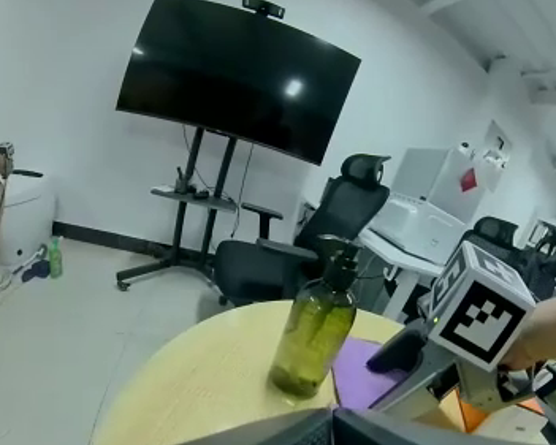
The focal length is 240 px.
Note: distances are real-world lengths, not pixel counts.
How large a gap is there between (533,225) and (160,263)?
22.154 feet

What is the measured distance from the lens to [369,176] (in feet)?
4.79

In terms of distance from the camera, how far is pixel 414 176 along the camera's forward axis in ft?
8.58

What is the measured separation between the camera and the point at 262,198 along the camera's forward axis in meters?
2.62

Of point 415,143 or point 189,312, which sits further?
point 415,143

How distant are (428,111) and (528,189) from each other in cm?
294.1

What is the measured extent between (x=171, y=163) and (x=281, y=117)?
3.879 feet

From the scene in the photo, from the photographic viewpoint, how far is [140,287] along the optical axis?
6.391 feet

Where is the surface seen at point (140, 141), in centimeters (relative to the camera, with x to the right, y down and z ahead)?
(-134.4, -82.1, 233.3)

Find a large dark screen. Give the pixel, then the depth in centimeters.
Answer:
(236, 76), 182.1 centimeters

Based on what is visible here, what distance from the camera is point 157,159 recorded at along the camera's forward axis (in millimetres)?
2395

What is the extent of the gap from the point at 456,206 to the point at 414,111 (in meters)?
1.40

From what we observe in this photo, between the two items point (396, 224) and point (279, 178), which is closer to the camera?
point (396, 224)

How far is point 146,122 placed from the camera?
2.28m

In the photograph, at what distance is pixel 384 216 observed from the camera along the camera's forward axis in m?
1.70

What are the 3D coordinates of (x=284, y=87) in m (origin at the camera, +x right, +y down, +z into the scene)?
(0.014, -1.057, 1.873)

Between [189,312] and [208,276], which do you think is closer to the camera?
[189,312]

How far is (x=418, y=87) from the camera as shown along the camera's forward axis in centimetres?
273.2
